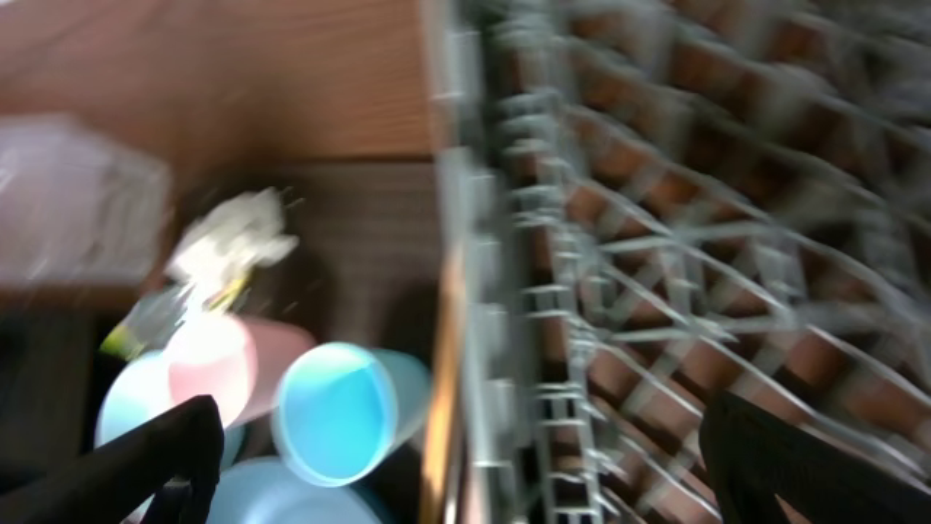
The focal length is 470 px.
What is the current distance between the fingertips and the light-blue cup at column 354, row 390?
~0.248m
In which lateral direction, left or right, does the pink cup at column 230, row 354 sit relative to the gripper?
left
With 0.086m more along my pointing direction, would I still be short of the pink cup at column 230, row 354? Return a boolean.
true
